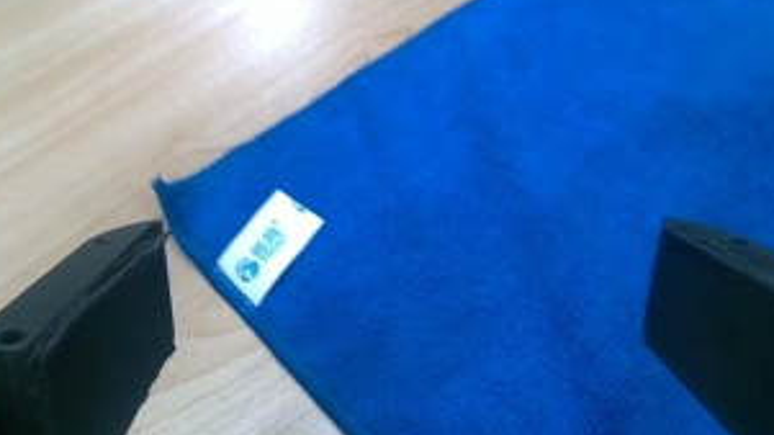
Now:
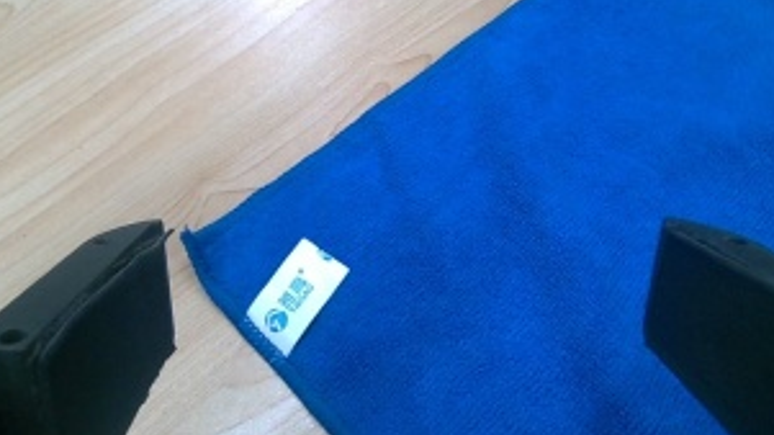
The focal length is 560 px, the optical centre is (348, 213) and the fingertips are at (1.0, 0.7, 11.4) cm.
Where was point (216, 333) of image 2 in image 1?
[186, 284]
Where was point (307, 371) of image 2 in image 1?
[277, 320]
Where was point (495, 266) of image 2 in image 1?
[470, 222]
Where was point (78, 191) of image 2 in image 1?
[50, 146]
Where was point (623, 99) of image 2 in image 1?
[600, 71]
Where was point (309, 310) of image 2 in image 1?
[282, 259]
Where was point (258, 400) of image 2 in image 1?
[227, 349]
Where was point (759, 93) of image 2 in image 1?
[732, 69]
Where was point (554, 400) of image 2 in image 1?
[529, 351]
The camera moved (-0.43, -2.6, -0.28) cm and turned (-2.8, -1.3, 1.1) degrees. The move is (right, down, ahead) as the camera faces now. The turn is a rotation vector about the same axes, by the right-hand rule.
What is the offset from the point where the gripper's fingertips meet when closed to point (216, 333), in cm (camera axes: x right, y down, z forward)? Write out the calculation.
Match in image 1: (186, 284)
Lens distortion: small
Without the rotation = (186, 284) rotated by (2.8, 1.3, -1.1) degrees = (202, 259)
Disparity in y = 259 - 333 = -74 px
Pixels from centre = 259 - 213 = 46 px
Depth = (focal length * move down - pixels from centre * move ahead) / disparity = (560 * (-2.6) - 46 * (-0.28)) / (-74) = (-1456 - (-12.88)) / (-74) = -1443.12 / (-74) = 19.5 cm
Right of the camera = (x - centre x) * depth / focal length = (216 - 348) * 19.5 / 560 = -4.6 cm
Down from the camera = (y - centre y) * depth / focal length = (333 - 213) * 19.5 / 560 = 4.2 cm
Offset = (right, down, depth) - fingertips = (-4.6, 4.2, 19.5) - (1.0, 0.7, 11.4) = (-5.6, 3.5, 8.1) cm
Between the fingers? no
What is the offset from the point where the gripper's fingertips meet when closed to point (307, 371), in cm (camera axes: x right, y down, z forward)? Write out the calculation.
Match in image 1: (277, 320)
Lens distortion: small
Without the rotation = (277, 320) rotated by (2.8, 1.3, -1.1) degrees = (292, 293)
Disparity in y = 293 - 371 = -78 px
Pixels from centre = 293 - 213 = 80 px
Depth = (focal length * move down - pixels from centre * move ahead) / disparity = (560 * (-2.6) - 80 * (-0.28)) / (-78) = (-1456 - (-22.4)) / (-78) = -1433.6 / (-78) = 18.4 cm
Right of the camera = (x - centre x) * depth / focal length = (307 - 348) * 18.4 / 560 = -1.3 cm
Down from the camera = (y - centre y) * depth / focal length = (371 - 213) * 18.4 / 560 = 5.2 cm
Offset = (right, down, depth) - fingertips = (-1.3, 5.2, 18.4) - (1.0, 0.7, 11.4) = (-2.3, 4.5, 7.0) cm
Between the fingers? no
